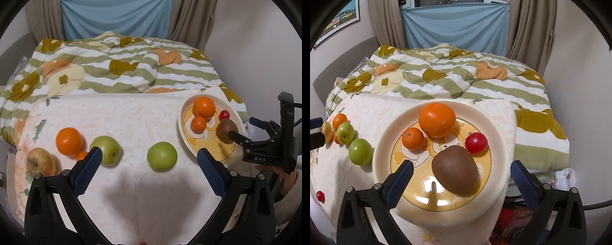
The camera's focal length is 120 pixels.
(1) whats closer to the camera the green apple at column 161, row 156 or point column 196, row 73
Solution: the green apple at column 161, row 156
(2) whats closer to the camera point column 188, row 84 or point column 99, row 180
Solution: point column 99, row 180
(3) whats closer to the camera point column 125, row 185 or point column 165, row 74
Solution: point column 125, row 185
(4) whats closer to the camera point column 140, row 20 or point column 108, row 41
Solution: point column 108, row 41
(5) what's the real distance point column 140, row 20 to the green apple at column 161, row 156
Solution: about 1434 mm
